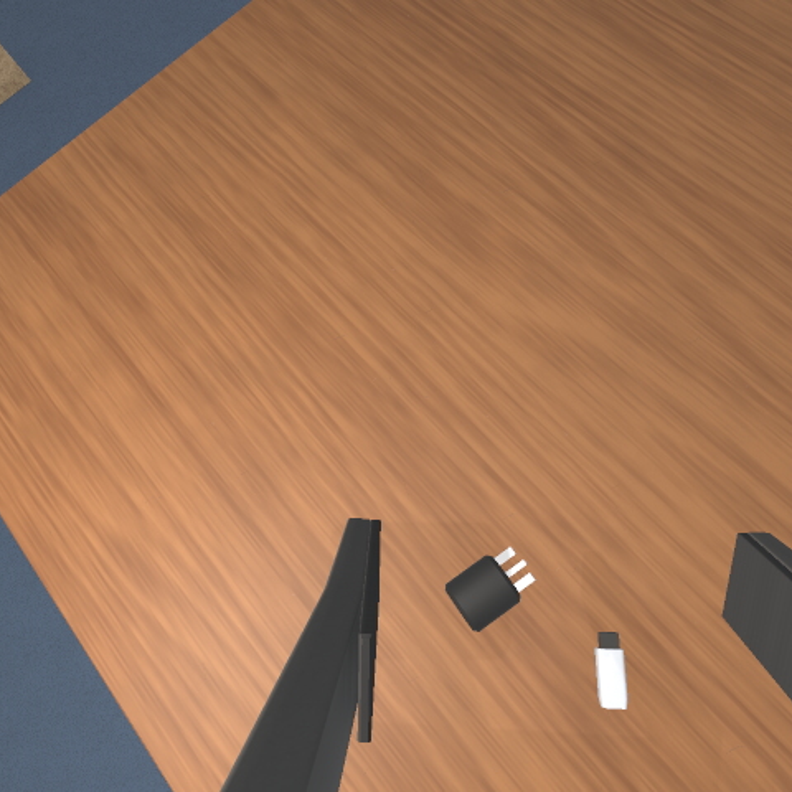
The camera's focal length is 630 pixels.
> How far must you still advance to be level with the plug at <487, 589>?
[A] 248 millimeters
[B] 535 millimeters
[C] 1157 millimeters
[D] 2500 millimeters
[A]
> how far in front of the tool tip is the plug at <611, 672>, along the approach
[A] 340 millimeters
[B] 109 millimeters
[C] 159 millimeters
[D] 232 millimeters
[D]
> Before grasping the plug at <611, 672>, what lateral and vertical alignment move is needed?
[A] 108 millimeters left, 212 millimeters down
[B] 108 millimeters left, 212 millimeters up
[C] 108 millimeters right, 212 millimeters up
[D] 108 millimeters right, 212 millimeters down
[D]
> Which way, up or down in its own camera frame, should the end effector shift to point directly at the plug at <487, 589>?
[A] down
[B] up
[A]
